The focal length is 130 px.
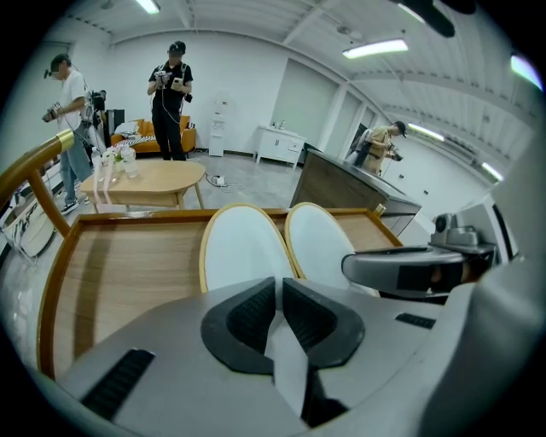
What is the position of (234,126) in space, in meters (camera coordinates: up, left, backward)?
(1.929, 0.903, -2.353)

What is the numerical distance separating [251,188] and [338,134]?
3354mm

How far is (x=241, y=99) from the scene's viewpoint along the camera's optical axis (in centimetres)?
202.4

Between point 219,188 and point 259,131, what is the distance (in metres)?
1.821

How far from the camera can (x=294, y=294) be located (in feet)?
0.287

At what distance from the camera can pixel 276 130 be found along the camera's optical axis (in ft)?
7.564

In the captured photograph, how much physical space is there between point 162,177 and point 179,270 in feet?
2.634

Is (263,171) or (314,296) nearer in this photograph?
(314,296)

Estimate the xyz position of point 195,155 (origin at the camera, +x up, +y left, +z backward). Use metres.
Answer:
(1.234, 1.622, -2.206)

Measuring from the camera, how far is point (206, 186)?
144.8 cm

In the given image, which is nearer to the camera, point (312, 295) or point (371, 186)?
point (312, 295)

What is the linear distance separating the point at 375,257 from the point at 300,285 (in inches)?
2.81

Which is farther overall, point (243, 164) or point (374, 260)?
point (243, 164)

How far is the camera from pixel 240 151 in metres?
2.751

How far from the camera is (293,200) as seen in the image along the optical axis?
80.6 cm

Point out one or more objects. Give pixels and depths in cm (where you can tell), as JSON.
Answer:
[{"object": "dark counter", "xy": [341, 184], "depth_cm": 47.3}, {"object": "low wooden table", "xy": [157, 181]}]

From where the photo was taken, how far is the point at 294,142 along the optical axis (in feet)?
8.506

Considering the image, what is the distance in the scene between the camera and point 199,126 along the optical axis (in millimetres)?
2132
